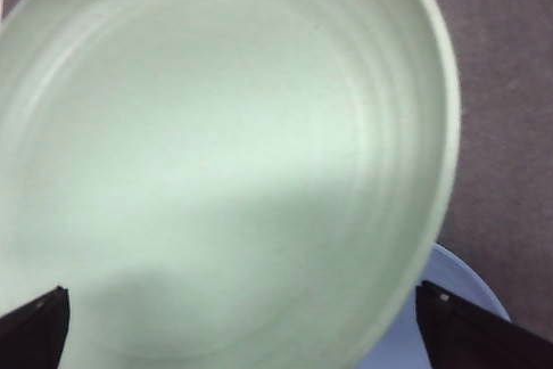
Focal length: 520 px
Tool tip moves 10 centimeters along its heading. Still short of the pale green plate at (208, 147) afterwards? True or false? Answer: False.
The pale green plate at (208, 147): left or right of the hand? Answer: Left.
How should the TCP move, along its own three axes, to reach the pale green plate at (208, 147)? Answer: 1.2 centimeters left, then 2.5 centimeters up, then 6.1 centimeters forward.
